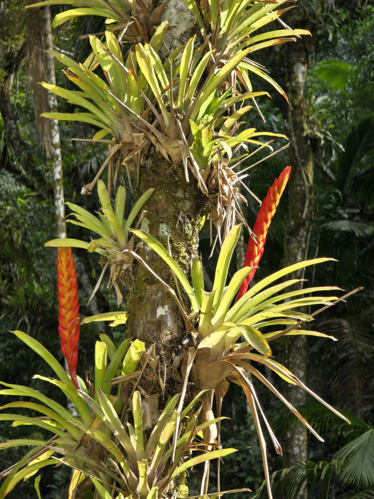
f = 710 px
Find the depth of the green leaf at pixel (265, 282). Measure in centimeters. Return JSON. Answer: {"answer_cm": 185}
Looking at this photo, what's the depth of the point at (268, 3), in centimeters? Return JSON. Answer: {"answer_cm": 201}
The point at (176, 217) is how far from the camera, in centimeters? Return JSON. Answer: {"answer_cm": 191}
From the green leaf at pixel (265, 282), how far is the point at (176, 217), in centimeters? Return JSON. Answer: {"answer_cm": 30}
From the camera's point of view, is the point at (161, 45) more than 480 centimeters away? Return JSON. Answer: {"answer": false}
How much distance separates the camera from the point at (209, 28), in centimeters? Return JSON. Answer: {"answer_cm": 201}
